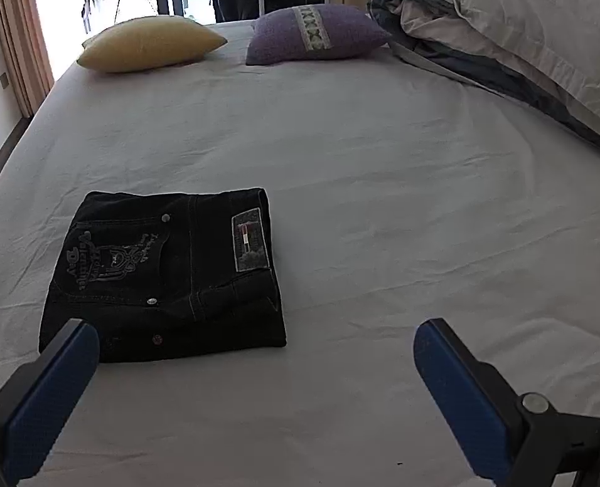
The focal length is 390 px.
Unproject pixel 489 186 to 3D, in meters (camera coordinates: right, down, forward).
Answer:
(0.348, -0.095, 0.634)

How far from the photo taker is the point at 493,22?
2.953ft

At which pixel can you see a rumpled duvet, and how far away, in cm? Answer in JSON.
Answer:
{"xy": [536, 50], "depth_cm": 83.3}

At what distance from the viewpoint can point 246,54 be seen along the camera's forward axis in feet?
3.494

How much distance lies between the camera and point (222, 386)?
350 millimetres

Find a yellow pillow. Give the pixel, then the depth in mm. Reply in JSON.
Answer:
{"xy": [150, 43], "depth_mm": 938}

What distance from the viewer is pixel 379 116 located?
81.0 cm

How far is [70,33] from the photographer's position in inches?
103.13

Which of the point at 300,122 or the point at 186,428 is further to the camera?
the point at 300,122

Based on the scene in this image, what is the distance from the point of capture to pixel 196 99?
827 mm

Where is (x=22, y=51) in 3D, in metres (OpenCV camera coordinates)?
(-1.805, -1.239, 1.800)

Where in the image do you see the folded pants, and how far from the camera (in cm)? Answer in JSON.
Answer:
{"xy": [166, 276], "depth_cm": 40.8}

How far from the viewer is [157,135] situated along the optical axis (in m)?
0.692

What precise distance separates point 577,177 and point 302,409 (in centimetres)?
77.9

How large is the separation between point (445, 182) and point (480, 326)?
0.989ft

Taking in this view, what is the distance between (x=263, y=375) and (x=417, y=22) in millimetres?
1256

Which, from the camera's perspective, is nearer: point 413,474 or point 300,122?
point 413,474

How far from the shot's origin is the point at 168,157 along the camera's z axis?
63.6cm

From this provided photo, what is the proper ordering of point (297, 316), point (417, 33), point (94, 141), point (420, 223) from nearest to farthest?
point (297, 316), point (420, 223), point (94, 141), point (417, 33)

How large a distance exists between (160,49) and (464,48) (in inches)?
36.77

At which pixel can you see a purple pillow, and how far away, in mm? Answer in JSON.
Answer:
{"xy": [317, 34], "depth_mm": 1072}
